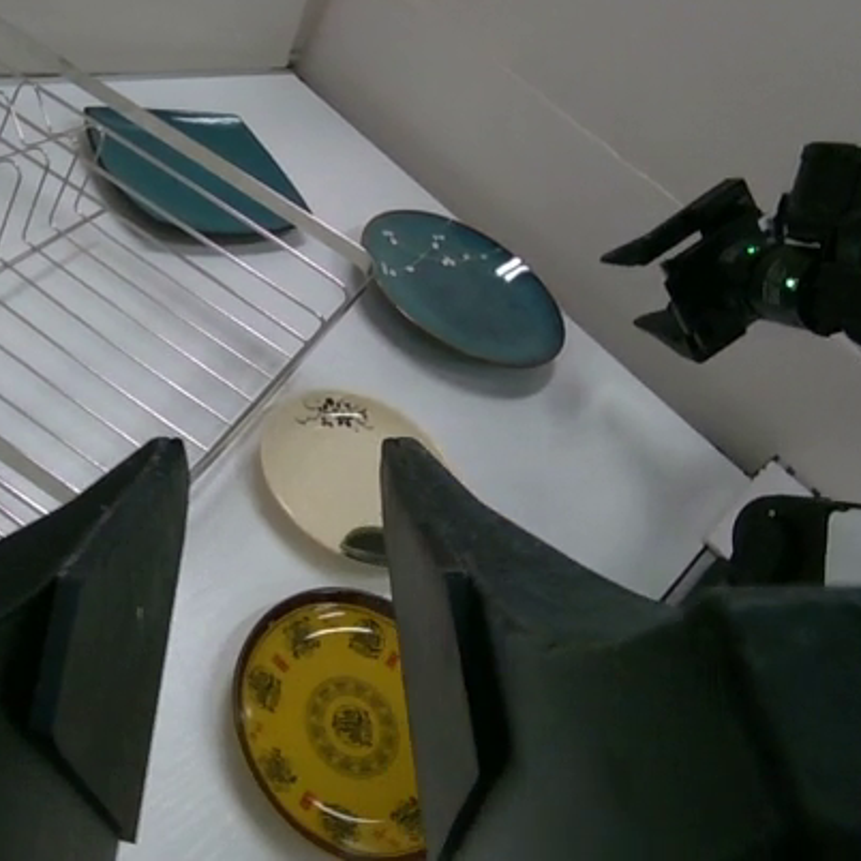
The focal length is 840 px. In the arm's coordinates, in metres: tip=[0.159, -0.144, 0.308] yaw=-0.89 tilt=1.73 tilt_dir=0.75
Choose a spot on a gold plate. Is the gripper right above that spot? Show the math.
Gold plate: at (322, 731)
Spot straight below the gripper: below the picture
Offset right in the picture: about 0.131 m
Offset up in the picture: about 0.100 m
Picture right, in the arm's axes = (cos(yaw), sin(yaw)) = (cos(-0.89), sin(-0.89)) = (0.629, -0.777)
Picture up, in the arm's axes = (-sin(yaw), cos(yaw)) = (0.777, 0.629)
Move = offset right * picture right + offset up * picture up = 0.131 * (0.629, -0.777) + 0.100 * (0.777, 0.629) = (0.160, -0.039) m
New position = tip + move = (0.159, -0.144) + (0.160, -0.039) = (0.319, -0.183) m
Distance to move = sqrt(0.160^2 + (-0.039)^2) = 0.165 m
Lined up (within 0.02 m)? 0.165 >= 0.02, so no
